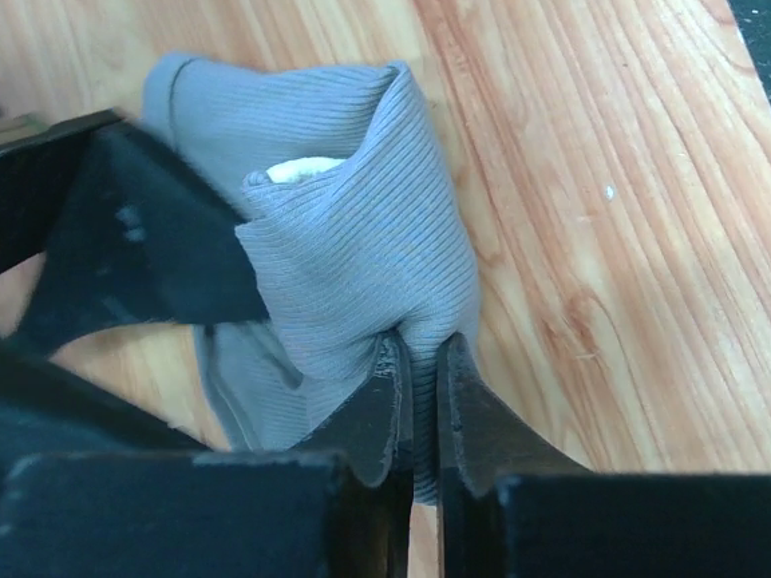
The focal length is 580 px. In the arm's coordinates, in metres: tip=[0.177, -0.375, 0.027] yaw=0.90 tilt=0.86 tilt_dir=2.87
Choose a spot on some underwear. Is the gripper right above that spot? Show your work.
Underwear: pixel (352, 237)
Spot straight below the gripper: (454, 330)
Offset right in the picture ≈ -0.008 m
Offset up in the picture ≈ 0.028 m
Picture right, in the arm's axes = (cos(yaw), sin(yaw)) = (cos(0.90), sin(0.90)) = (0.622, 0.783)
Picture up, in the arm's axes = (-sin(yaw), cos(yaw)) = (-0.783, 0.622)
Move = offset right × picture right + offset up × picture up = -0.008 × (0.622, 0.783) + 0.028 × (-0.783, 0.622) = (-0.027, 0.011) m
Goal = tip + move = (0.177, -0.375) + (-0.027, 0.011) = (0.150, -0.364) m
Length of the move = √((-0.027)² + 0.011²) = 0.029 m
Lined up (within 0.02 m)? 0.029 ≥ 0.02, so no
